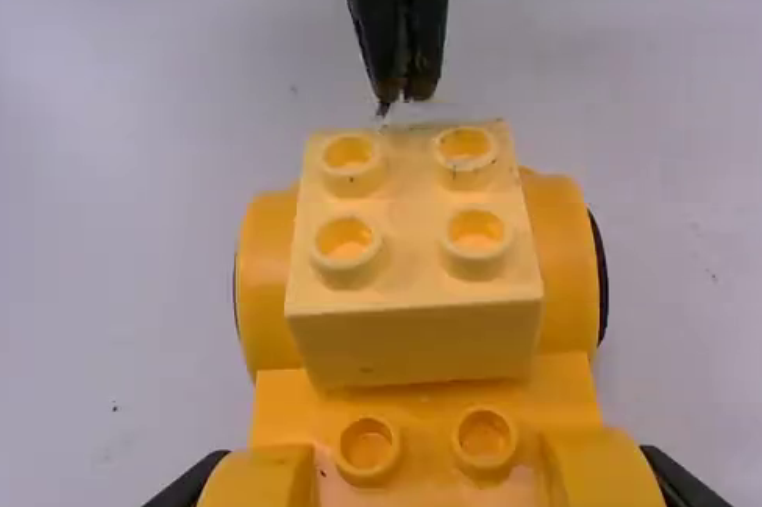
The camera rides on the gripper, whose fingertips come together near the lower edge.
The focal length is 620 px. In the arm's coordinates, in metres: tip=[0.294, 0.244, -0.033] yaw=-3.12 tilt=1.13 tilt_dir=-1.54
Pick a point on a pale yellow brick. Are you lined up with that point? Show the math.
Pale yellow brick: pixel (409, 225)
Spot straight below the gripper: (440, 484)
Error right in the image ≈ -0.003 m
Error up in the image ≈ 0.024 m
Image right, in the arm's axes = (cos(yaw), sin(yaw)) = (cos(-3.12), sin(-3.12)) = (-1.000, -0.022)
Image up, in the arm's axes = (-sin(yaw), cos(yaw)) = (0.022, -1.000)
Move = error right * image right + error up * image up = -0.003 * (-1.000, -0.022) + 0.024 * (0.022, -1.000) = (0.004, -0.024) m
Goal = tip + move = (0.294, 0.244) + (0.004, -0.024) = (0.298, 0.220) m
Length of the move = sqrt(0.004^2 + (-0.024)^2) = 0.024 m
Lined up (within 0.02 m)? 0.024 >= 0.02, so no
